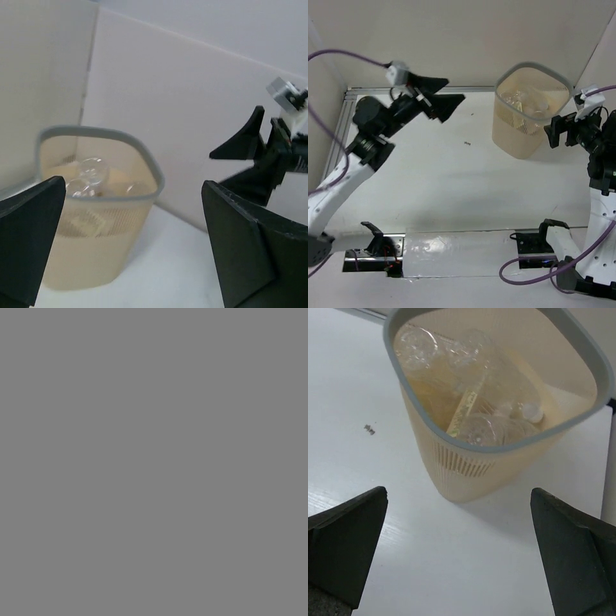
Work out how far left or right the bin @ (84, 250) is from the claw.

left: 4.1 inches

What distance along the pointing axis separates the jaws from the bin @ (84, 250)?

3.2 inches

